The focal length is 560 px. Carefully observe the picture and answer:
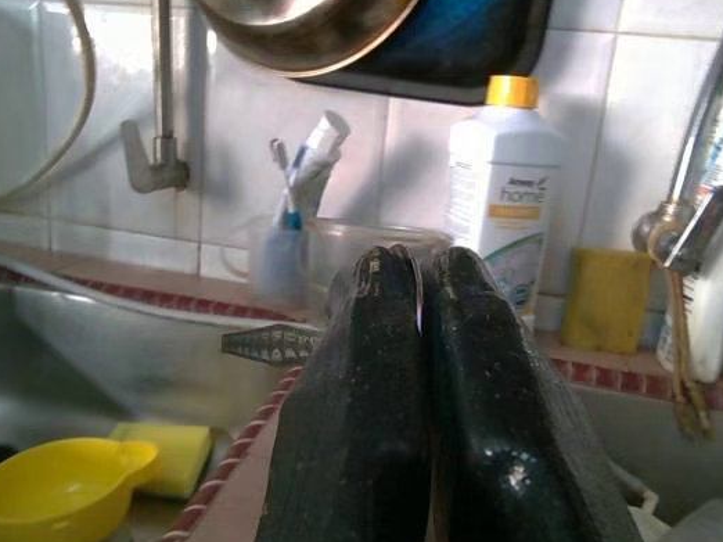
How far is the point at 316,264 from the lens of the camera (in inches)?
18.13

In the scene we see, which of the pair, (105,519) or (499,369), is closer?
(499,369)

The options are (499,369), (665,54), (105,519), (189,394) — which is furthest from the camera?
(189,394)

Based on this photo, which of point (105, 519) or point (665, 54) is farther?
point (665, 54)

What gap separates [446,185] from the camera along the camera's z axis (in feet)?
1.720

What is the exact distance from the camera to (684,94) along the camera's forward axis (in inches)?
18.08

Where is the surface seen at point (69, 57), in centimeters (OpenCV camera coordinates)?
(-31.2, -22.8, 57.7)

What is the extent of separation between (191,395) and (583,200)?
41.1cm

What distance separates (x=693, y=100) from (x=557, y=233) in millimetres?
157

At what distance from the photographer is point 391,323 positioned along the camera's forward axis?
7.1 cm

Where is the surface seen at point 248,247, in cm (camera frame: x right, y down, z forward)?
(-10.9, -2.4, 53.3)

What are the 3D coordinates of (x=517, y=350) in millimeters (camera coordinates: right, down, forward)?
(19, 9, 67)

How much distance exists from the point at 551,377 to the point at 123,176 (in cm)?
61.6

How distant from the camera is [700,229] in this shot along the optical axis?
16.05 inches

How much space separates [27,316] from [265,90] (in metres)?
0.333

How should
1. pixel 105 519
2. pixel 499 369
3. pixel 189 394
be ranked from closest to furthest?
1. pixel 499 369
2. pixel 105 519
3. pixel 189 394

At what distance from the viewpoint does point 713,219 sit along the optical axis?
40.2 centimetres

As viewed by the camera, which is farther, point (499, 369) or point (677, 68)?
point (677, 68)

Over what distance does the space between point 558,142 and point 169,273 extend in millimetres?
419

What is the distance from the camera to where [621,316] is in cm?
48.7

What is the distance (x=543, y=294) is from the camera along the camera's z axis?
52.9cm

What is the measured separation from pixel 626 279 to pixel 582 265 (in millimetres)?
39

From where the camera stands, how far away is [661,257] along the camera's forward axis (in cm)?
44.8
